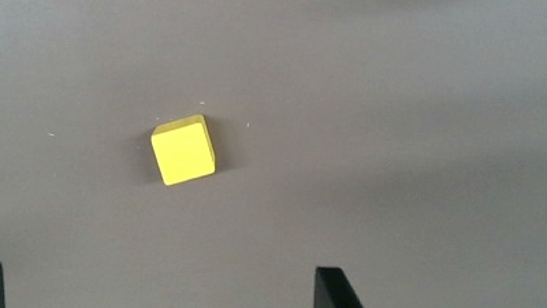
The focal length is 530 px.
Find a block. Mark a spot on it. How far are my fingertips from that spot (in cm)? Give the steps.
Where the fingertips would meet: pixel (164, 279), depth ~ 16.4 cm
Block: pixel (183, 149), depth ~ 48.3 cm
Ahead = object depth - fingertip depth = 48.3 - 16.4 = 31.9 cm
Right of the fingertips ~ -0.3 cm
Down from the fingertips ~ -0.3 cm
Distance = sqrt(ahead**2 + right**2 + down**2) = sqrt(31.9**2 + (-0.3)**2 + (-0.3)**2) = 31.9 cm
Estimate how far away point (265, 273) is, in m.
0.548
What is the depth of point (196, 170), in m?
0.485
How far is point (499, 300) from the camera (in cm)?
54.3
